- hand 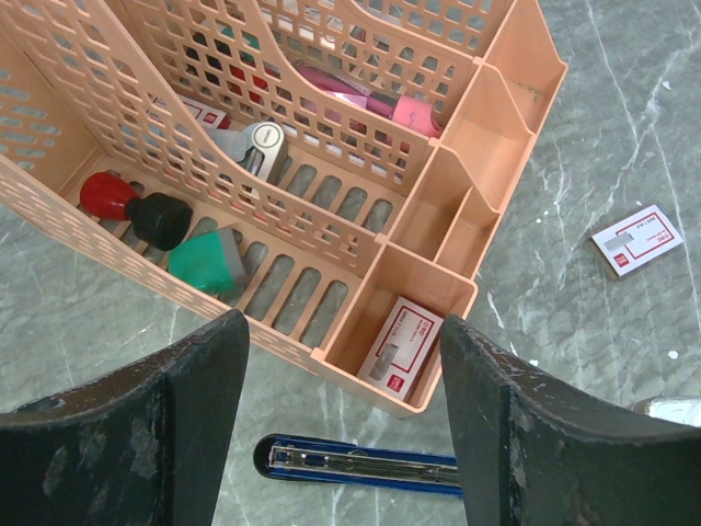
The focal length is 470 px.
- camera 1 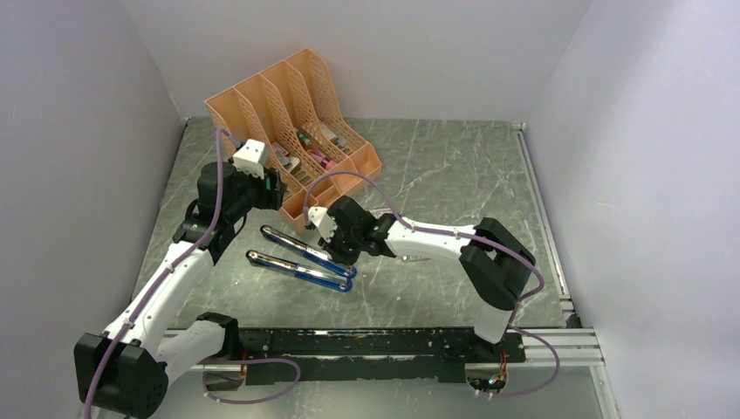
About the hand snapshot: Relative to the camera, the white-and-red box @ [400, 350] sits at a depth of 0.338 metres.
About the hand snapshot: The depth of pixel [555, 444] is 0.061 metres.
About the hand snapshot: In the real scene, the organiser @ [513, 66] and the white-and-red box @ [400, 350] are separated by 0.272 metres, point to point.
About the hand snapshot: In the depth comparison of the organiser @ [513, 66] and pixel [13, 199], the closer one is pixel [13, 199].
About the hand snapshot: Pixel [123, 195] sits 0.358 metres from the camera.
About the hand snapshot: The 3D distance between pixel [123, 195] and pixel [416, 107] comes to 0.236 metres.
